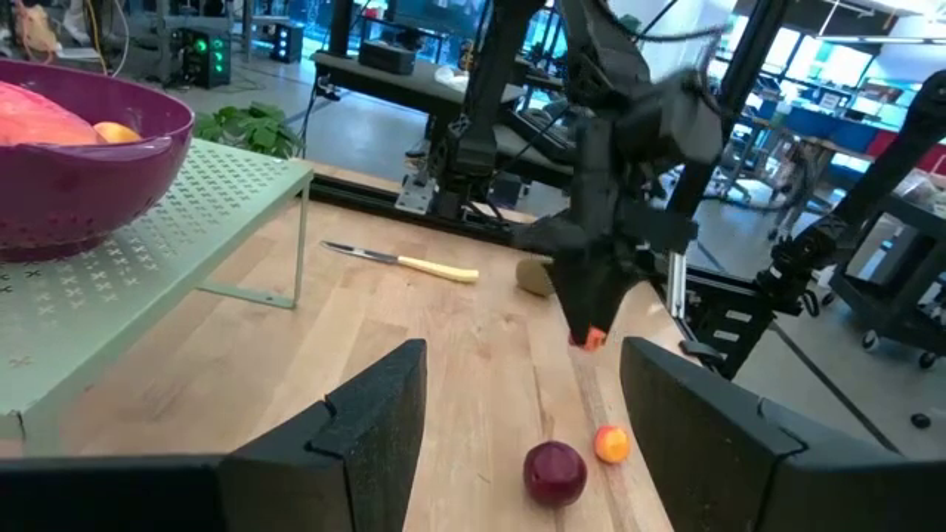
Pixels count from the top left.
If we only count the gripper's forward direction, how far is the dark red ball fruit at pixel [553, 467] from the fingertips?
186 millimeters.
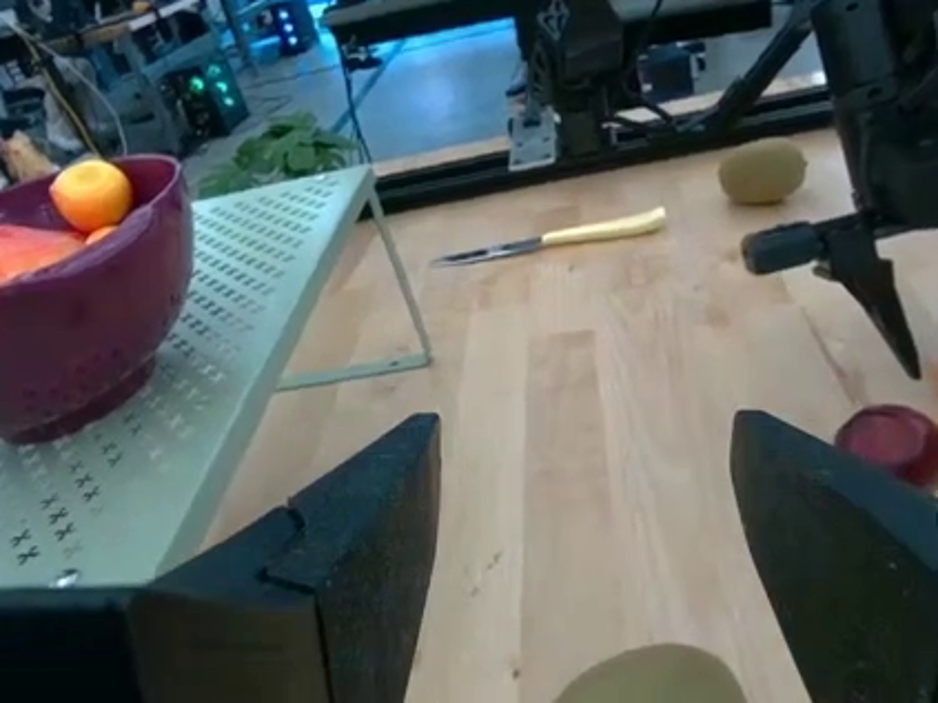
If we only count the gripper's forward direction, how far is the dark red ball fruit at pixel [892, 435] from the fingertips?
192 millimeters.
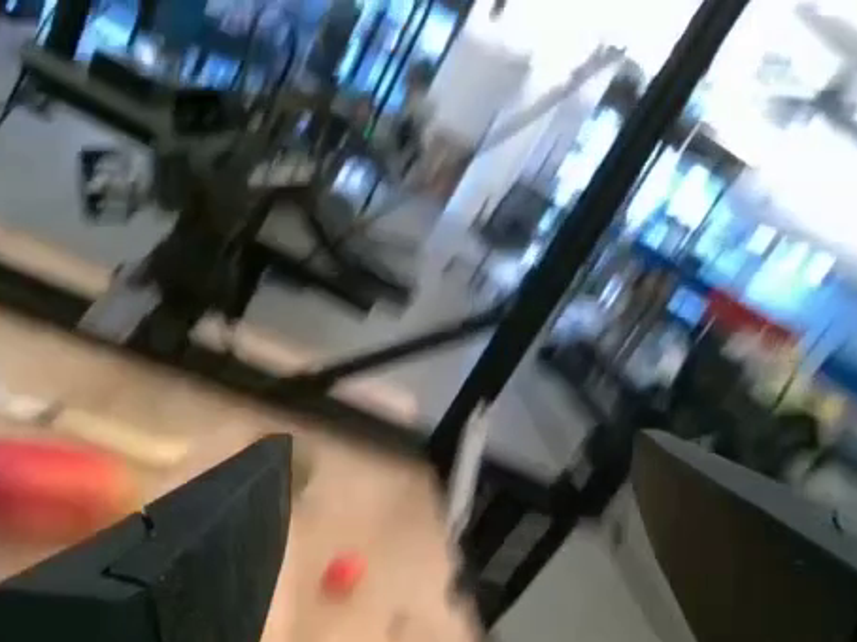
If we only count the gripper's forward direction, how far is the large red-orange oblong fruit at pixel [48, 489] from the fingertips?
249 millimeters.
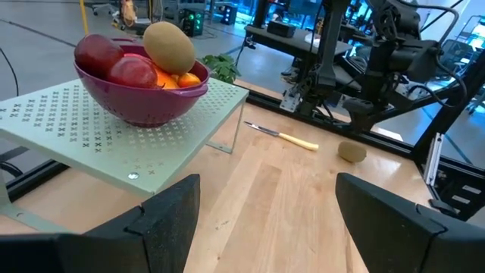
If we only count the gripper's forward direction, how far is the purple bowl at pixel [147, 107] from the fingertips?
153 millimeters.
